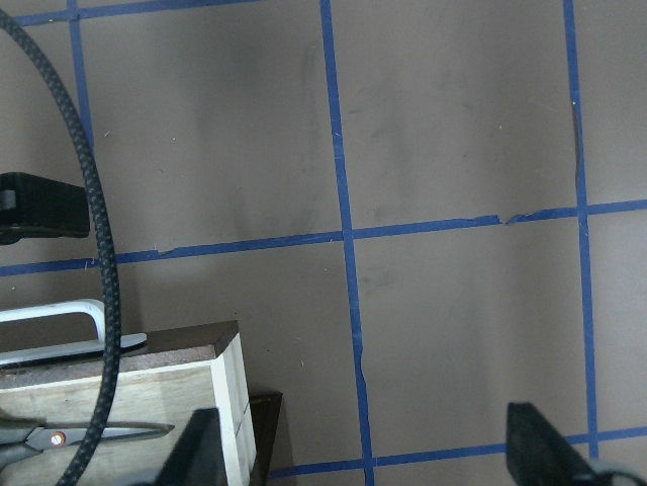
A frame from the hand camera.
Let me know whether the spot near (51,438) is farther from the camera than 60 cm. no
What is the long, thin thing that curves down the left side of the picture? A black braided cable with light flecks
For the log: distance between the spot at pixel (36,140) and the spot at pixel (269,417)? Tell me briefly. Straight line: 35.1 cm.
Report the depth value at the spot at pixel (36,140). Answer in a sentence. It's about 46.0 cm away.
Between the spot near (51,438) and the spot at pixel (409,130), what's the distance? Answer in a sentence. They're about 40.6 cm apart.
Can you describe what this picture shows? It shows a grey-brown surface marked with a grid of blue lines, with a dark speckled cable, a pale box-like object with dark wood edging and a metal tool at the left, and two dark gripper fingers at the bottom.
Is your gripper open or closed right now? My gripper is open, with its two dark fingers spread well apart.
